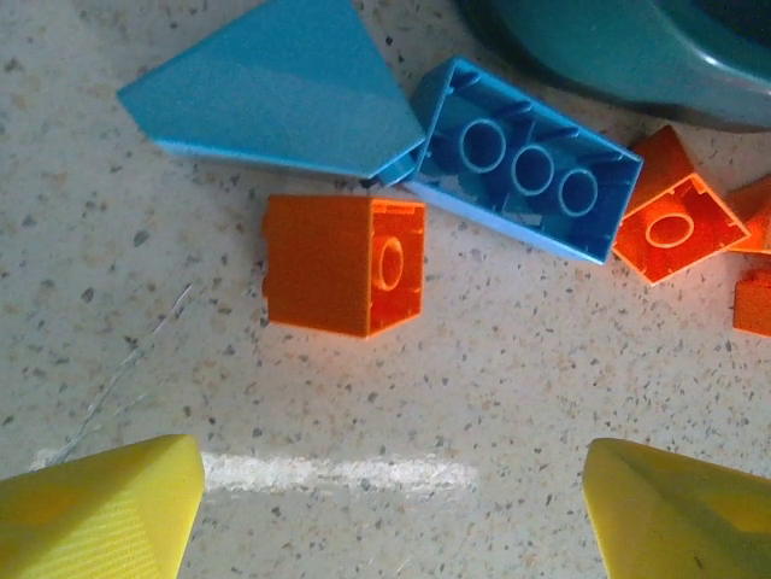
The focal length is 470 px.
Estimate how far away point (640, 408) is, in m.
0.18
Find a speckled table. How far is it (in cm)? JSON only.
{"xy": [483, 362], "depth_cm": 15.3}
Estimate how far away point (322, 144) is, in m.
0.10
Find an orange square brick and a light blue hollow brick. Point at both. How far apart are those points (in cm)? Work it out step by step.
Orange square brick: at (346, 265), depth ≈ 10.6 cm
Light blue hollow brick: at (525, 174), depth ≈ 12.7 cm
Difference in the image plane ≈ 5.4 cm
Depth difference = 12.7 - 10.6 = 2.1 cm
Straight-line distance = sqrt(difference in the image plane^2 + depth difference^2) = sqrt(5.4^2 + 2.1^2) = 5.8 cm
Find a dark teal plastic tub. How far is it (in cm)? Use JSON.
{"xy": [627, 47], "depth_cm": 9.1}
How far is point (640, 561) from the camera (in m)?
0.07
